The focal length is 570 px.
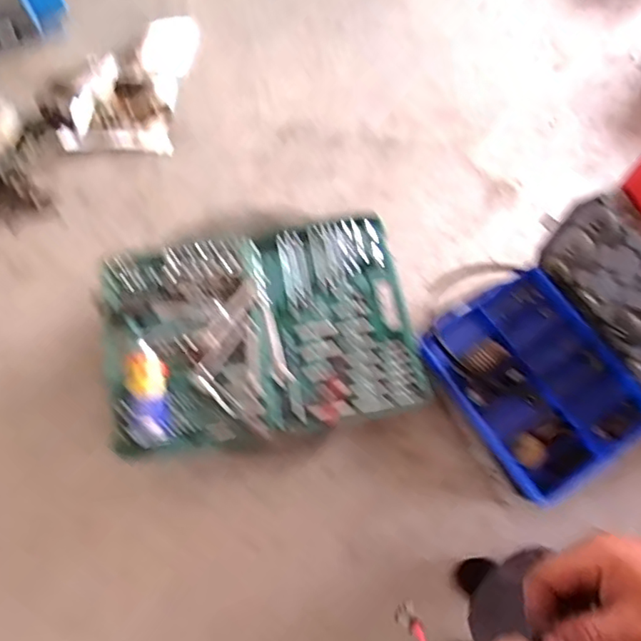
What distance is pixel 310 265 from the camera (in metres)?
1.266

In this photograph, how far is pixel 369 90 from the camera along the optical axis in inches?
66.20

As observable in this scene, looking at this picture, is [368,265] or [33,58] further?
[33,58]

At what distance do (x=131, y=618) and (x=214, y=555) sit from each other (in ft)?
0.679

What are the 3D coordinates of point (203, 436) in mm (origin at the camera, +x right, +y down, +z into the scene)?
(-237, 234, 1144)

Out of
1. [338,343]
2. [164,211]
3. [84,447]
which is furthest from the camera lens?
[164,211]

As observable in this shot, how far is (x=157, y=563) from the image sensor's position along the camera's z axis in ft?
4.067

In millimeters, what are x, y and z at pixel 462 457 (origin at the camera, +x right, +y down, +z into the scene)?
(331, 320, 1321)

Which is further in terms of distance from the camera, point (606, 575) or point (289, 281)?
point (289, 281)

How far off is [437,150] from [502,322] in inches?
22.33

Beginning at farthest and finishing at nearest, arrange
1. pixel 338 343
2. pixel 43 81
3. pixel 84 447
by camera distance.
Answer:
pixel 43 81, pixel 84 447, pixel 338 343

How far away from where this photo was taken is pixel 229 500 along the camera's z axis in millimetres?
1273

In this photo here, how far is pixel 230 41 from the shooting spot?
1687mm

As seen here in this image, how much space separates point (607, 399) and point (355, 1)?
138.2 cm

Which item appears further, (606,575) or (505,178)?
(505,178)

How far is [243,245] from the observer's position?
127.7cm

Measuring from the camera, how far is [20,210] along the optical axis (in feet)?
5.096

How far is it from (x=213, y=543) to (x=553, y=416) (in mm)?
807

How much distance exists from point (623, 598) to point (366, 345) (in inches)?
33.48

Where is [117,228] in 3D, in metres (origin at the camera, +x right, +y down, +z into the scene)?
(-0.556, -0.251, 1.554)

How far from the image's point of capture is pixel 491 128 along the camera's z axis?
5.455 ft

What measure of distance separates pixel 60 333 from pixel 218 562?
0.700 meters

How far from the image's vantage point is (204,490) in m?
1.275
